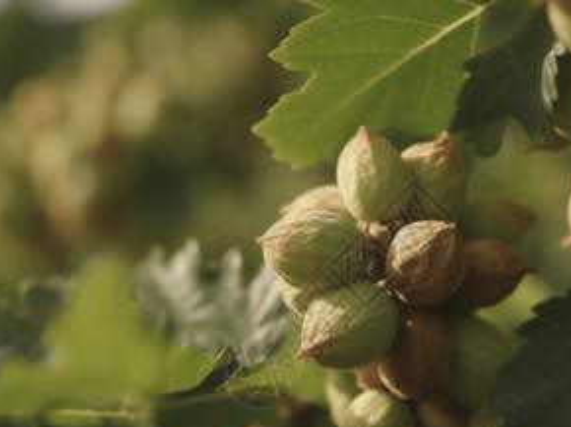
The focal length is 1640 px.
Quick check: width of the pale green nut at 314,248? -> 1.5 cm
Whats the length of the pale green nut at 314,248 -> 2.1 cm
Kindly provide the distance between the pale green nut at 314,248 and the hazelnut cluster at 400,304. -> 2.2 cm
